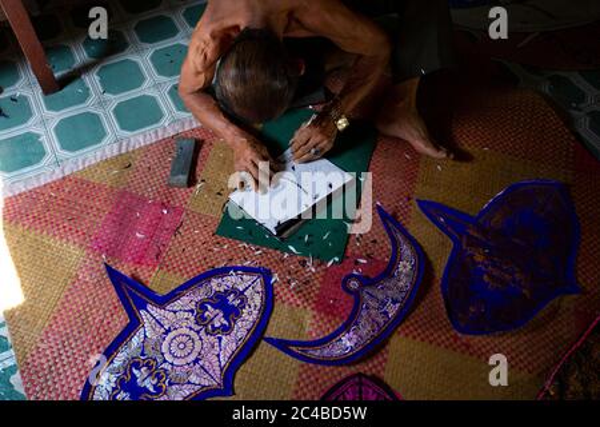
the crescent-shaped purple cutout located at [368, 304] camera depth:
1.87 m.
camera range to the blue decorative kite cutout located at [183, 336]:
1.83 m.
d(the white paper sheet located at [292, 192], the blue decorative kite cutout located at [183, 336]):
0.47 m.
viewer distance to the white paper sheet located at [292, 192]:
1.97 m.
